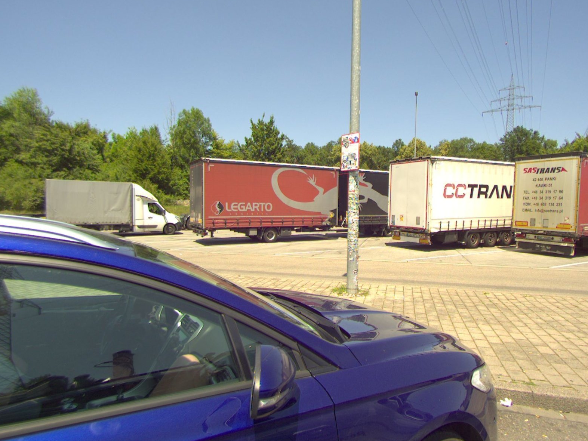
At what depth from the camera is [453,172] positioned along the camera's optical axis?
16372 millimetres

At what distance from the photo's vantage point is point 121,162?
141 feet

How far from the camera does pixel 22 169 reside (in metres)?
35.5

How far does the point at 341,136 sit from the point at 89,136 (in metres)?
45.5

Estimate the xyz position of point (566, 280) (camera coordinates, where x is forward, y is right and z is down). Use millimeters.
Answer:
(8841, 6699, 1407)

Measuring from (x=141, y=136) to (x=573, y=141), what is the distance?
1742 inches

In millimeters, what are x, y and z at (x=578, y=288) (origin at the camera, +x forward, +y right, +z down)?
(7680, 6069, 1390)

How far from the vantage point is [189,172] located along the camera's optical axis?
1933 centimetres

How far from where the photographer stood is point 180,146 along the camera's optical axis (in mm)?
40701

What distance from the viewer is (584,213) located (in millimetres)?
14432

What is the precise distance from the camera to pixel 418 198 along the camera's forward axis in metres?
16.0

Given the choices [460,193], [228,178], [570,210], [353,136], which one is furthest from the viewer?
[228,178]

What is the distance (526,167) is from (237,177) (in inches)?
512

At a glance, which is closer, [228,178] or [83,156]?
[228,178]

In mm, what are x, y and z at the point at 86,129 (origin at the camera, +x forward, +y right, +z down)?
(46134, -25517, -10762)

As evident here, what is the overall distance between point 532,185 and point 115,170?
1441 inches

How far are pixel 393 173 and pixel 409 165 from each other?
1043 millimetres

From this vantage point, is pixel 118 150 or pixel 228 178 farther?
pixel 118 150

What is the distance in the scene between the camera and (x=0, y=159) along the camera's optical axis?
4054 cm

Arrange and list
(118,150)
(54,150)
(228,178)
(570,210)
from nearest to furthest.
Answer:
(570,210)
(228,178)
(54,150)
(118,150)

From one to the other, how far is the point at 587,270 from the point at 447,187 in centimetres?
654

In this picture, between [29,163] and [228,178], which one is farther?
[29,163]

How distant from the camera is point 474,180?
672 inches
